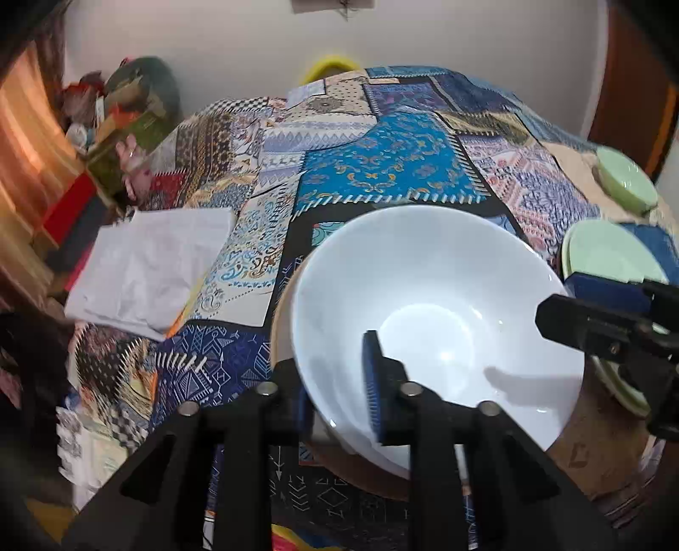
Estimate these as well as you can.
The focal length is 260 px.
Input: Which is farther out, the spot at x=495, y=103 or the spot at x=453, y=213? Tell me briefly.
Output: the spot at x=495, y=103
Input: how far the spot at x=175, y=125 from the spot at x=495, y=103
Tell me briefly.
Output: They're about 1535mm apart.
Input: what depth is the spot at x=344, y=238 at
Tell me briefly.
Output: Its depth is about 127mm.
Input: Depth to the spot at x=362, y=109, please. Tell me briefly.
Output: It's 538mm away.
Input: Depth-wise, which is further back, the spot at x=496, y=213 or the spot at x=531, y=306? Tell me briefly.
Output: I think the spot at x=496, y=213.
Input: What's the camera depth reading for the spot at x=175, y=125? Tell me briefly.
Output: The camera is 1095mm from the spot at x=175, y=125.
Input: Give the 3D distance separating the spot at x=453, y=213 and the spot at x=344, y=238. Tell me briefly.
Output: Around 69mm, point to point.
